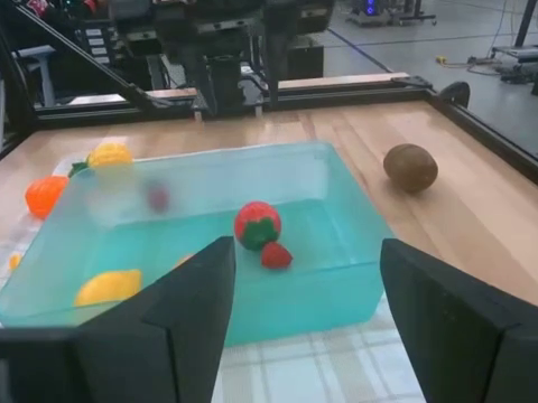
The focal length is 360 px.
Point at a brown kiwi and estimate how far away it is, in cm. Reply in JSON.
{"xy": [410, 166], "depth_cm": 40.0}
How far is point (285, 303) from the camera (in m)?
0.237
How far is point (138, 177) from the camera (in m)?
0.371
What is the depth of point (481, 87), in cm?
336.6
